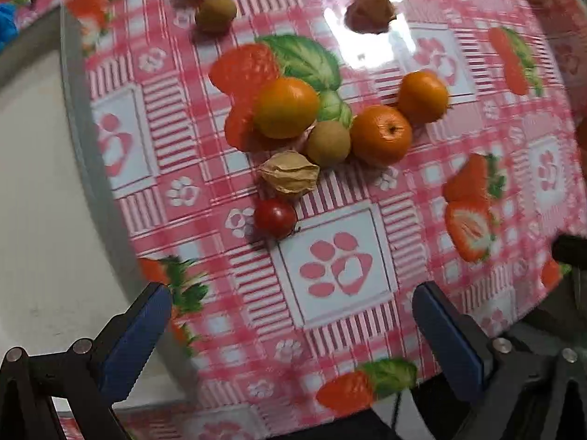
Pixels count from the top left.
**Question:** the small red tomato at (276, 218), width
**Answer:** ~24 mm

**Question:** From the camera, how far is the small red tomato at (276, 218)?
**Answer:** ~156 mm

